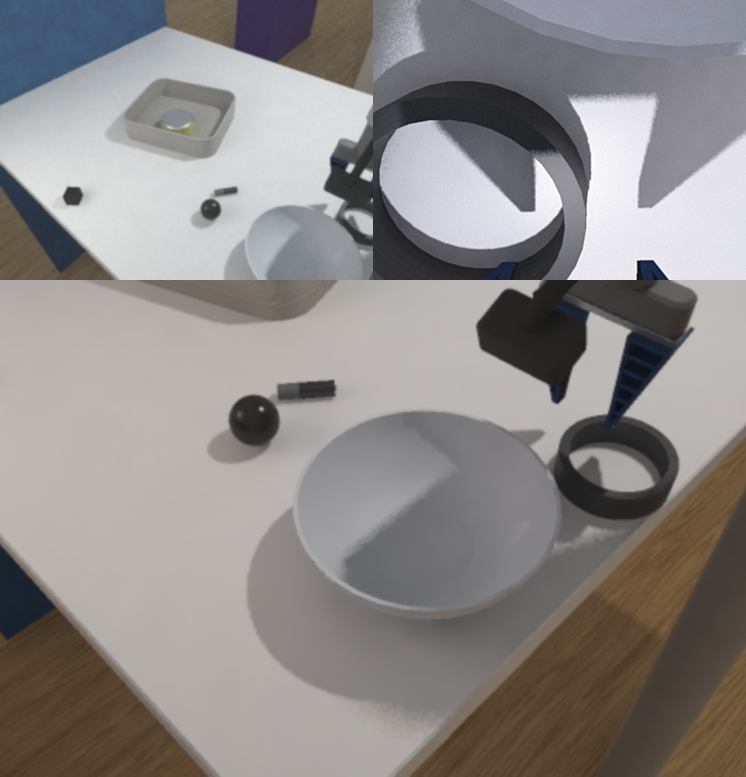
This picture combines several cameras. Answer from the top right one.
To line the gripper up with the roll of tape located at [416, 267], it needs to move 6.8 centimetres left.
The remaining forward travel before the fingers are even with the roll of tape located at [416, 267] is 1.9 centimetres.
